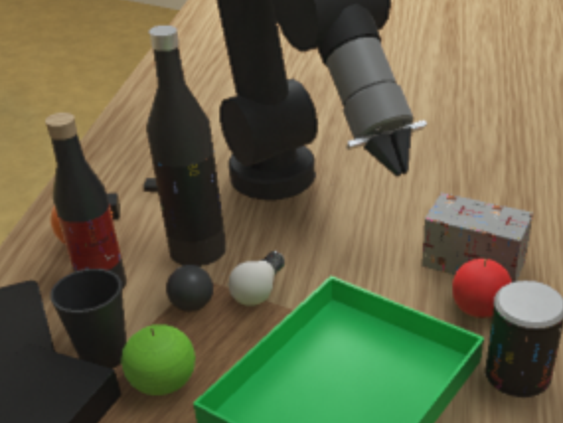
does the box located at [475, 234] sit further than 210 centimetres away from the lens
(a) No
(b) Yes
a

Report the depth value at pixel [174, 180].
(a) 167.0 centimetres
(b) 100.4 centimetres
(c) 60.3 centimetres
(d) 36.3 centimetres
b

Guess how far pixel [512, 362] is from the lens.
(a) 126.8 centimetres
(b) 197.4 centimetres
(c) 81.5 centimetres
c

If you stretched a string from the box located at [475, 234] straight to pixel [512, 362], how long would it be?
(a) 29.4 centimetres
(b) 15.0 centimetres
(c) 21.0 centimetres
c

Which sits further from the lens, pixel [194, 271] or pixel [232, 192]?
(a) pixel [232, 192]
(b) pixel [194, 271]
a

